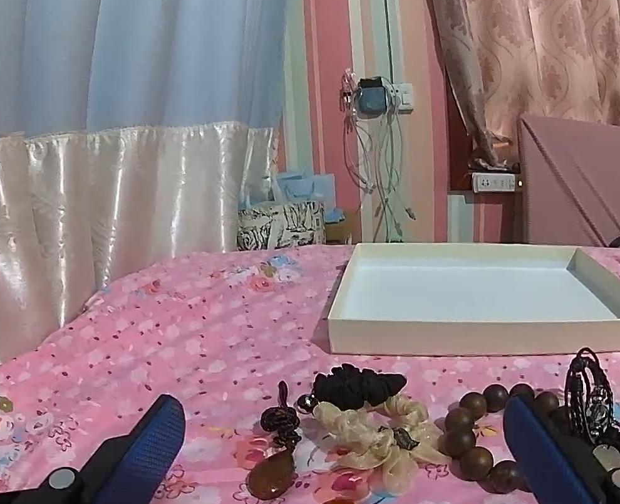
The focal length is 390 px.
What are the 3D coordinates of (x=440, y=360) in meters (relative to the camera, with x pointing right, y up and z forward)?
(0.108, -0.089, 0.300)

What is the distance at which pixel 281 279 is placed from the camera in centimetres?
50.2

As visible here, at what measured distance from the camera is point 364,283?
47.6cm

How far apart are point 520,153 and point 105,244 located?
44.59 inches

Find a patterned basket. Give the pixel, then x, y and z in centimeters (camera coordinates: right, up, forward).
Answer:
[283,226], at (-6.2, 5.9, 89.7)

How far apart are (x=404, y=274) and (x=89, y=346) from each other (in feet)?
1.284

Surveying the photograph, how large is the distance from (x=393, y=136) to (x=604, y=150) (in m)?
0.723

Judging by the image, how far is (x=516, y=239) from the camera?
116.9 centimetres

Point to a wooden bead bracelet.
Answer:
[469, 444]

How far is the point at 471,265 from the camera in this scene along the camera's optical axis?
0.503 metres

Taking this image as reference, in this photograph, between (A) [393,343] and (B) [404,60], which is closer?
(A) [393,343]

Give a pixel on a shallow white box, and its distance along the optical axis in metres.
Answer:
[493, 330], 0.286 metres

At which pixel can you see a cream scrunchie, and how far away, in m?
(374,436), 0.188 m

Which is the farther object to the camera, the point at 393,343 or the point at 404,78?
the point at 404,78

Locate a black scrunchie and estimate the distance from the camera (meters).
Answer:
(358,386), 0.241 meters

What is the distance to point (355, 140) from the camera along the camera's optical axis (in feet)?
4.000

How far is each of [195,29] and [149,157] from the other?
0.281m

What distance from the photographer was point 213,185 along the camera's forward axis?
2.403 feet

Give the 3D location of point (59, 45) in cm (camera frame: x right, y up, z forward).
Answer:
(-30.6, 25.6, 34.6)

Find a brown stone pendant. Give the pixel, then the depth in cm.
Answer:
[272,474], 19.2 cm

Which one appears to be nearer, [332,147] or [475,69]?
[475,69]

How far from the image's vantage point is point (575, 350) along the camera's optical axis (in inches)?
10.74

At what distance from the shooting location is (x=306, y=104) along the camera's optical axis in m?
1.217
